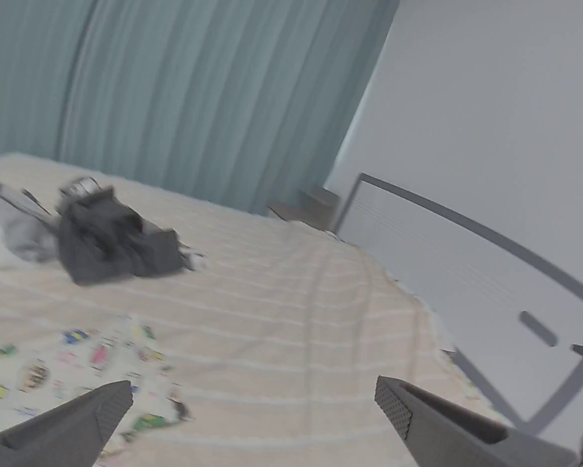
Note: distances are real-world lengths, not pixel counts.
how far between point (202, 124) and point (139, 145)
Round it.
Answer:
I'd say 39 cm.
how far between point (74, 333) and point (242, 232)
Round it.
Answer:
I'd say 85 cm.
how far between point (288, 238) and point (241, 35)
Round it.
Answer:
I'd say 120 cm.
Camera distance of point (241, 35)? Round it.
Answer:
Close to 129 cm.
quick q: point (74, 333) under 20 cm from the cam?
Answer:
no
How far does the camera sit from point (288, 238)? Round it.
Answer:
Looks like 123 cm.
